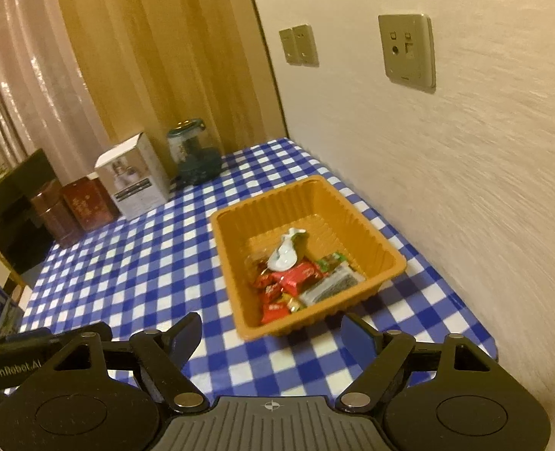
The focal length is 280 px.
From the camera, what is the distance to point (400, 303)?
33.7 centimetres

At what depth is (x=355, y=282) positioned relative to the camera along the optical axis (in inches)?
14.14

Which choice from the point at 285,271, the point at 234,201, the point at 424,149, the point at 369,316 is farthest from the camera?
the point at 234,201

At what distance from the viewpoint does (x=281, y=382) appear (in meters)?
0.29

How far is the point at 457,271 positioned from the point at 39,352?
1.381 feet

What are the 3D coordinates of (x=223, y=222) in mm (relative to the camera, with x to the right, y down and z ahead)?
(-93, -6, 487)

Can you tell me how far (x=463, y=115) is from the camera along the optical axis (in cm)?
22.5

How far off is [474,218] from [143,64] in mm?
793

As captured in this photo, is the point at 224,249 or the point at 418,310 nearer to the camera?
the point at 418,310

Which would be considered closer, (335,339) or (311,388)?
(311,388)

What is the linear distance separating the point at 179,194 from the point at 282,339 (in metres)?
0.53

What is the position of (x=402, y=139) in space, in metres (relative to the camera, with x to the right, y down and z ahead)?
(0.168, -0.118, 0.345)

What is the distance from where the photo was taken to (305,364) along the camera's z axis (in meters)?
0.30

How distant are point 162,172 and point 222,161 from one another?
180mm

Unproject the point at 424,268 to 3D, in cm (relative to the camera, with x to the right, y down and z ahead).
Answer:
(21.2, 5.9, 36.8)

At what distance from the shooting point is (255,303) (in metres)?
0.37

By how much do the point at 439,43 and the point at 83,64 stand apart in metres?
0.80

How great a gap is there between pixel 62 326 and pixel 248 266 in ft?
1.39

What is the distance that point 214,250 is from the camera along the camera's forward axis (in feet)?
1.70

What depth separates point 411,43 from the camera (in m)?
0.24

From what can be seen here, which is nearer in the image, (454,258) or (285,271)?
(454,258)

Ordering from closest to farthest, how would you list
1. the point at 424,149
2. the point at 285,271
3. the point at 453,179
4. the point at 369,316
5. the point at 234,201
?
1. the point at 453,179
2. the point at 424,149
3. the point at 369,316
4. the point at 285,271
5. the point at 234,201

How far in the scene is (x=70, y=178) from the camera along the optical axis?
1415mm
